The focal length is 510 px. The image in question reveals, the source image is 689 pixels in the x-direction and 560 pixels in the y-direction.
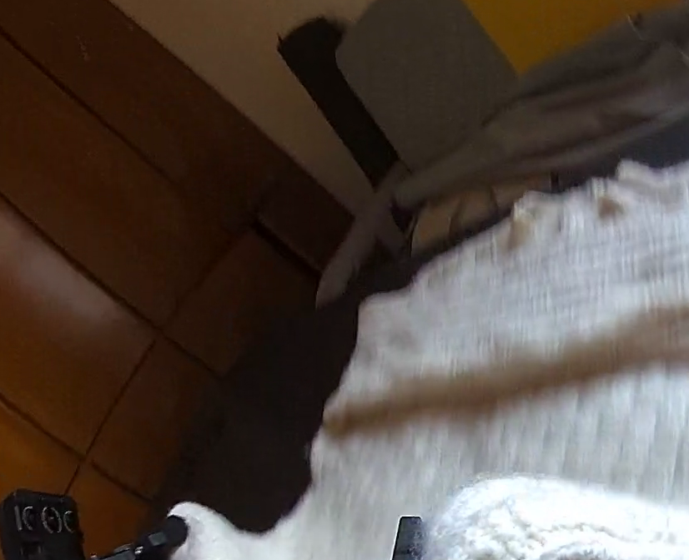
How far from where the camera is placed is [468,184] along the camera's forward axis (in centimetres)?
90.4

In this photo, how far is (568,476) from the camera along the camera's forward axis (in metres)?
0.217

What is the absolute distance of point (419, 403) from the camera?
354 mm

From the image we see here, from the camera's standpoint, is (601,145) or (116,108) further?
(116,108)

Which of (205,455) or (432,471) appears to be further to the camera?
(205,455)

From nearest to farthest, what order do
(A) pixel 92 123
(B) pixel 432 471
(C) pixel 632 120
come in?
(B) pixel 432 471, (C) pixel 632 120, (A) pixel 92 123

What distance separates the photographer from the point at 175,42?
1.540m

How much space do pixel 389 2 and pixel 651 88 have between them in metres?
0.618

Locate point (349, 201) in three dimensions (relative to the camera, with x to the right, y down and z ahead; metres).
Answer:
(0.013, -0.269, 1.749)

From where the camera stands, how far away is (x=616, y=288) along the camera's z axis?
0.849 ft

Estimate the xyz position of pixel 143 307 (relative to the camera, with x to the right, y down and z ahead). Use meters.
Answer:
(-0.526, 0.049, 1.270)

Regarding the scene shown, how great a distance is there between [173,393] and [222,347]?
18.3 centimetres

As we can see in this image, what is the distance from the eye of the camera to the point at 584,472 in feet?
0.691

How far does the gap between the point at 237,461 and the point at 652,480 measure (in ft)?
1.949

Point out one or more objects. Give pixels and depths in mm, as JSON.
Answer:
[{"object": "sweater", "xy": [613, 344], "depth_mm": 238}]

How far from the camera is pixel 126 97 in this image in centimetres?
142.6

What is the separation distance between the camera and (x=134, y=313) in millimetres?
1252

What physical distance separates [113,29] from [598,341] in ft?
5.788
